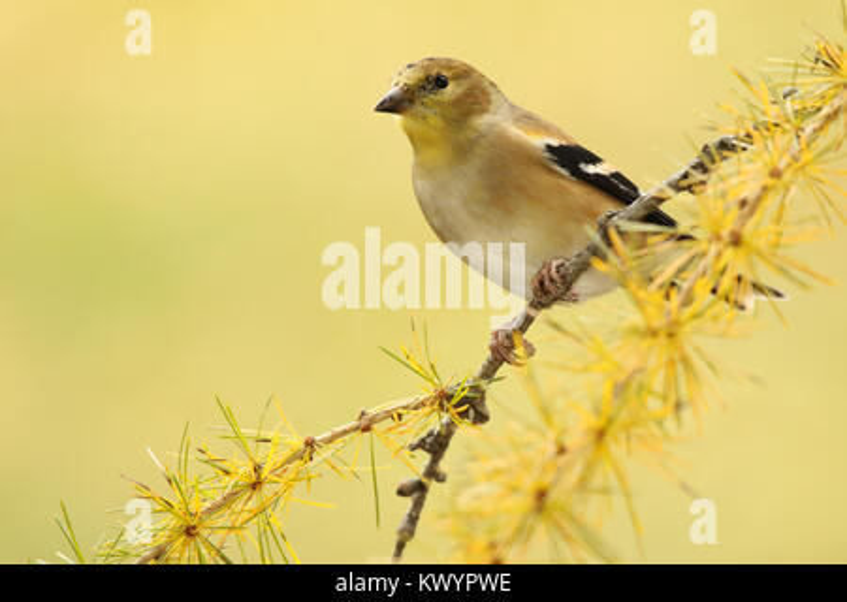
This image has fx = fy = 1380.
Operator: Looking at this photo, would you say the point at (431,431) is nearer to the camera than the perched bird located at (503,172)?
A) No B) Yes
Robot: B
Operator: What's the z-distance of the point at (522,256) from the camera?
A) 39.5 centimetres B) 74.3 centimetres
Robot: A
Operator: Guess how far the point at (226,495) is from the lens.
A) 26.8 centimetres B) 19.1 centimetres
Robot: A
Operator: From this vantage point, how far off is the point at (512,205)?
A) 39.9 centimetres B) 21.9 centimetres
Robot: A
